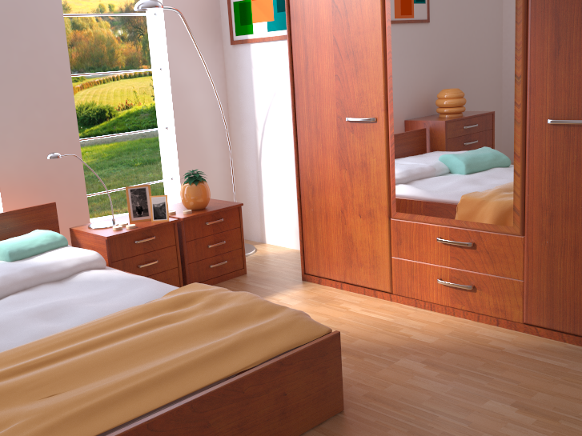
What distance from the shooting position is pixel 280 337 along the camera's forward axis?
2.35m

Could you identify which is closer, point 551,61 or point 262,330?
point 262,330

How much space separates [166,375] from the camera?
2080 millimetres

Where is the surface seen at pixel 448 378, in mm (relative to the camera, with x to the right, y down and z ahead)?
(594, 605, 2700)

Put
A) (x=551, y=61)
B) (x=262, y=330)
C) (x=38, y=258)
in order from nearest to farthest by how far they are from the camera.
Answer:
(x=262, y=330)
(x=551, y=61)
(x=38, y=258)

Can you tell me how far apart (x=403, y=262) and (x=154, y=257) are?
1.28 m

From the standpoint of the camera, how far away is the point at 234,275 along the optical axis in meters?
4.11

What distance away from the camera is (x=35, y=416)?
186cm

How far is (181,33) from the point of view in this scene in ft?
14.8

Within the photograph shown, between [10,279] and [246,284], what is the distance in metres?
1.37

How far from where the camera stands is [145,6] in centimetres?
382

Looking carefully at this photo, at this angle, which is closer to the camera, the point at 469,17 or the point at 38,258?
the point at 469,17

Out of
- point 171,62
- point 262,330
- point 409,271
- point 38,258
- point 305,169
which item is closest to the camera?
point 262,330

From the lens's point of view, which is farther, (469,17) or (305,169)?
(305,169)

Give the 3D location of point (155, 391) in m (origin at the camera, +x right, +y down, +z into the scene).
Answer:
(-0.39, 0.50, 2.01)

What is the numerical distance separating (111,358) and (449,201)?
1698 mm

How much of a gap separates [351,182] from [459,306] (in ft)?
2.66

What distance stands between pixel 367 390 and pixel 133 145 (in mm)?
4228

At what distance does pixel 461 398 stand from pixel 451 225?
93 centimetres

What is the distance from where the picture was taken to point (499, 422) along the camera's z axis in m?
2.36

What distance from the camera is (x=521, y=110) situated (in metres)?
2.89

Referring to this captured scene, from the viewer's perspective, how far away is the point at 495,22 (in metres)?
2.89

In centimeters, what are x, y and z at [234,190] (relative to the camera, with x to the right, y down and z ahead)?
(-37, -19, 471)
